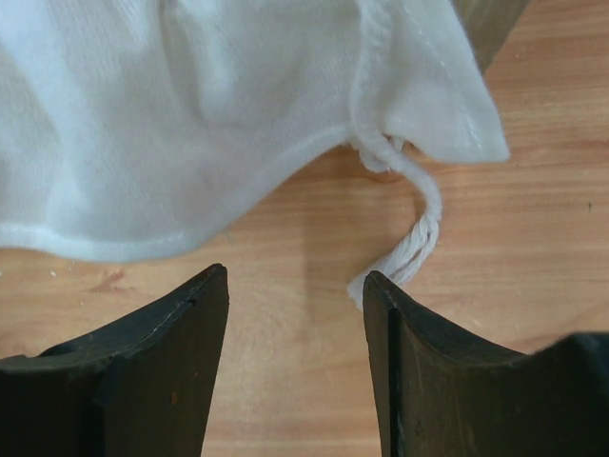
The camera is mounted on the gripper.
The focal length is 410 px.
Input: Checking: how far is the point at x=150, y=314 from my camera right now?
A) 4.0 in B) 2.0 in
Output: A
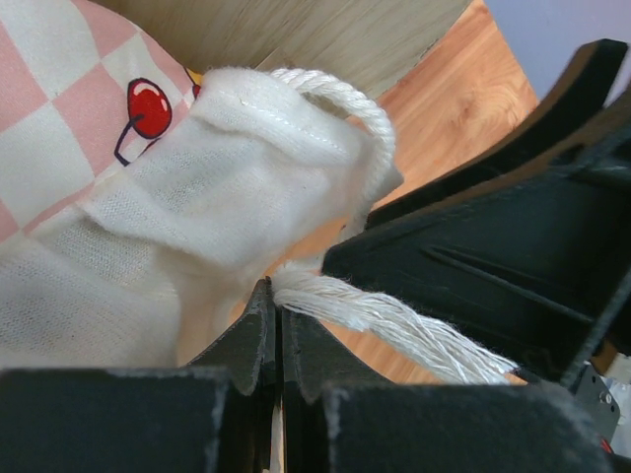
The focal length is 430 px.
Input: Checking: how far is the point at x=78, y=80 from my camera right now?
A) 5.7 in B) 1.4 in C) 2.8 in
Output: C
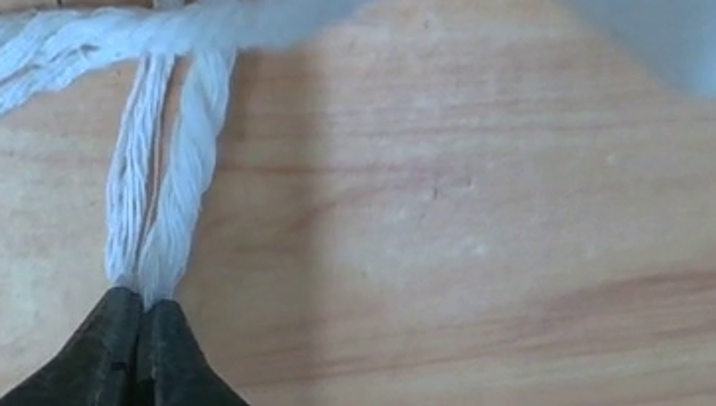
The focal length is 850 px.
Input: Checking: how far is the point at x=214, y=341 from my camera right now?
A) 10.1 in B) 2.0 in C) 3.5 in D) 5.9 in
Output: D
